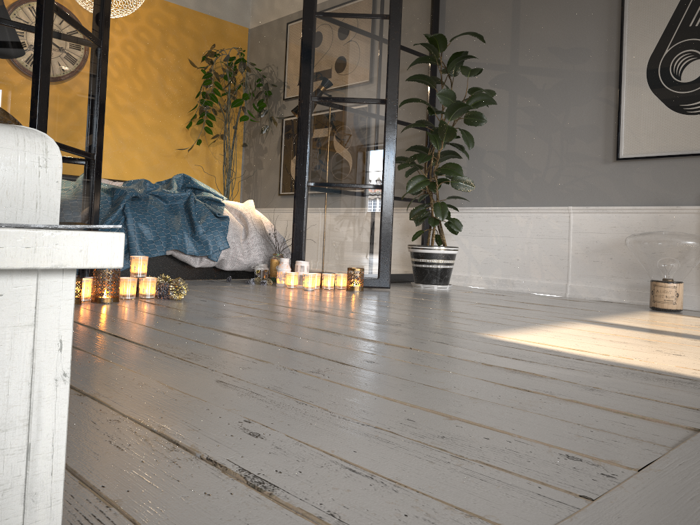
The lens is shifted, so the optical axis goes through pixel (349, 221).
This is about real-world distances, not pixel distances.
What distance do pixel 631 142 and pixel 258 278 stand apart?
2487mm

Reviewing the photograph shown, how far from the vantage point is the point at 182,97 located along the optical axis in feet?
20.5

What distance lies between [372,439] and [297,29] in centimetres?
570

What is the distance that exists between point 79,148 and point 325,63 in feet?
5.66

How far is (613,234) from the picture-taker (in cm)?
382

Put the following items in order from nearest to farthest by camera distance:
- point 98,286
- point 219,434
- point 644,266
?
point 219,434, point 98,286, point 644,266

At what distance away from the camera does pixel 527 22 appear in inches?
170

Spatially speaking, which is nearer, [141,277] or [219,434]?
[219,434]

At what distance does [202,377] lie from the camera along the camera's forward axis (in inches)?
53.2

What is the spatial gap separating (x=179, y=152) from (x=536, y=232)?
3.74 metres

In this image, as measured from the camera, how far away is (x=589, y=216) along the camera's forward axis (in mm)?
3936

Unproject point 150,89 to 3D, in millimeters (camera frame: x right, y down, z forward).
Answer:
(-1980, -1307, 5988)

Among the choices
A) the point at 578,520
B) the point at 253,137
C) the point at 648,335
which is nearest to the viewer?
the point at 578,520

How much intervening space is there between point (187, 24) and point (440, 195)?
336 centimetres

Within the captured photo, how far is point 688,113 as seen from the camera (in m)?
3.53

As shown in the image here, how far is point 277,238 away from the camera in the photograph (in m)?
4.37

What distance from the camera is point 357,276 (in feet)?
12.7

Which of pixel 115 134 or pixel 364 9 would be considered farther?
pixel 115 134

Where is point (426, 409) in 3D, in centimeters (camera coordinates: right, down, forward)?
(15, 36, 117)

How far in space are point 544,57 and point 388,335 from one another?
2.95 metres

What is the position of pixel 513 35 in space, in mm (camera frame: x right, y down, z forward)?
(1193, -1355, 4407)

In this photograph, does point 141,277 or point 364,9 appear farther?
point 364,9

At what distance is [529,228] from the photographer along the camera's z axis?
4.24m
